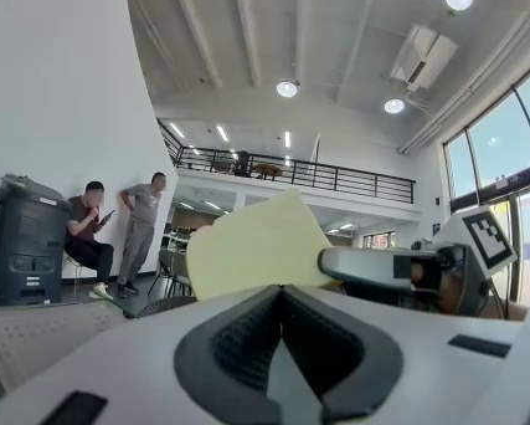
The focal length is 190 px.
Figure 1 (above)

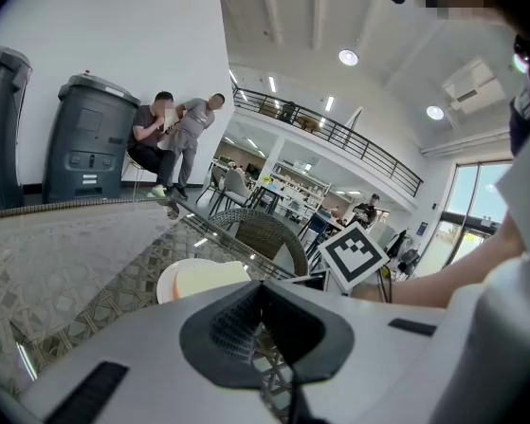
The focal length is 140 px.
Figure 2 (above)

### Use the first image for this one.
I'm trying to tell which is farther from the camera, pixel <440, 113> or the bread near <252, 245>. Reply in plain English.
Pixel <440, 113> is the farther one.

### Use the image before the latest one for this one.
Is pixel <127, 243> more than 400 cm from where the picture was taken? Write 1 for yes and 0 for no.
0

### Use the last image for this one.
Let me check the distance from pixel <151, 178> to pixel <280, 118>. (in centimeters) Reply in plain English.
They're about 448 cm apart.

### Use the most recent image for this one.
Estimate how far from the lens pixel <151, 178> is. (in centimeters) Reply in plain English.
The depth is 175 cm.

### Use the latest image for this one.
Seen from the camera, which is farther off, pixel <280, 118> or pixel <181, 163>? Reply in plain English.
I think pixel <280, 118>.

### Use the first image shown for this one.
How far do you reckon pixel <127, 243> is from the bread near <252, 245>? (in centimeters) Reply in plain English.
Close to 301 cm.

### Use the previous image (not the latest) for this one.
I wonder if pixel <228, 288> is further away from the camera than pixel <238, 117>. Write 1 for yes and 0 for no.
0

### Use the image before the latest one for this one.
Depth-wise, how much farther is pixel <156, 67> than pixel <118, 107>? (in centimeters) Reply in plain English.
Roughly 314 cm.

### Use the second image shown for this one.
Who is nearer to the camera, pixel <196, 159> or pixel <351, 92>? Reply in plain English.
Pixel <196, 159> is the nearer one.

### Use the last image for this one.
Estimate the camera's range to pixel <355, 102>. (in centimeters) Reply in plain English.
Approximately 410 cm.

